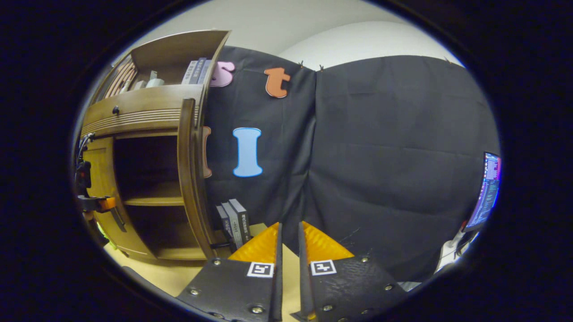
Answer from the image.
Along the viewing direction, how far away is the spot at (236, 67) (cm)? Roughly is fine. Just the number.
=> 72
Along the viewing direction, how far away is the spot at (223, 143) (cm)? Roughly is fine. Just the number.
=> 74
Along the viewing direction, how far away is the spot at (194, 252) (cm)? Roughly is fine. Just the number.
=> 41
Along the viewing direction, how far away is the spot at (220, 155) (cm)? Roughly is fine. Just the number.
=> 73
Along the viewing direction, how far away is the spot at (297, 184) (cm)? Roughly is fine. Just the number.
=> 103
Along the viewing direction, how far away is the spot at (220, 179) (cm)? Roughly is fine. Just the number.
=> 74
